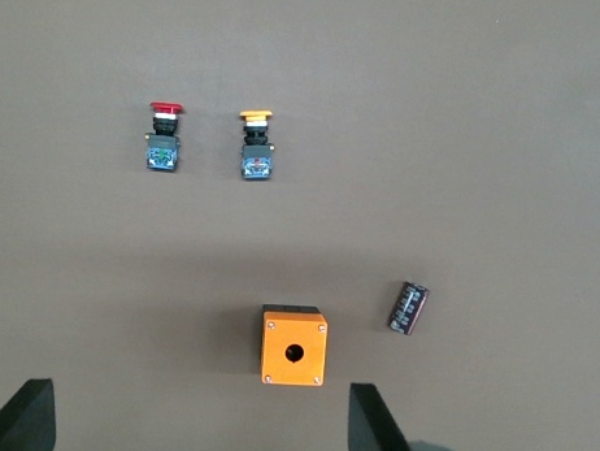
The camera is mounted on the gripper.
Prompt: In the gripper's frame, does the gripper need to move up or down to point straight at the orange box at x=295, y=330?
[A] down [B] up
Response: [A]

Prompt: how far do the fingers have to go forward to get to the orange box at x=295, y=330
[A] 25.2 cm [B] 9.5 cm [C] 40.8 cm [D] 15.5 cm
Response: [C]

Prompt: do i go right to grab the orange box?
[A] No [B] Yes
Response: [B]

